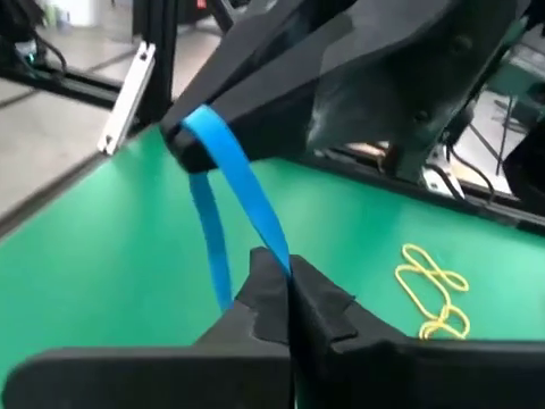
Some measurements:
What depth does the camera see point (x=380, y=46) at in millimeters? The depth of point (x=380, y=46) is 87 mm.
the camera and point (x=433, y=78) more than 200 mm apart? no
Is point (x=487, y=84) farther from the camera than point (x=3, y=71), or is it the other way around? Of point (x=487, y=84) and point (x=3, y=71), the one with the larger depth is point (x=3, y=71).
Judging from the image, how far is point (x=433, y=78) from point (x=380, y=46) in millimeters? Point (x=433, y=78) and point (x=380, y=46) sit about 24 mm from each other.
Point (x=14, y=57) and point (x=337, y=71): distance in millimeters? The distance separating point (x=14, y=57) and point (x=337, y=71) is roughly 593 mm.
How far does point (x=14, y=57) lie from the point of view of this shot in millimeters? In this image, the depth of point (x=14, y=57) is roughly 501 mm.
